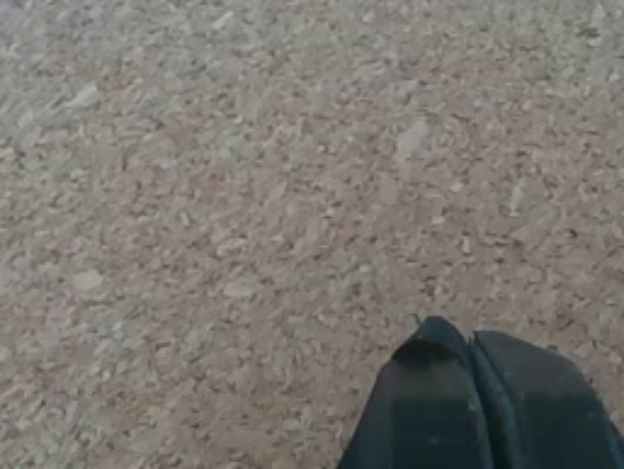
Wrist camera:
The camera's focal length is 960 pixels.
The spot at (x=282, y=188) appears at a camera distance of 12 cm.
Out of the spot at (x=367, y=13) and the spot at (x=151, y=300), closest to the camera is the spot at (x=151, y=300).
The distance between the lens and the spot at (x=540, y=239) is 11 cm.
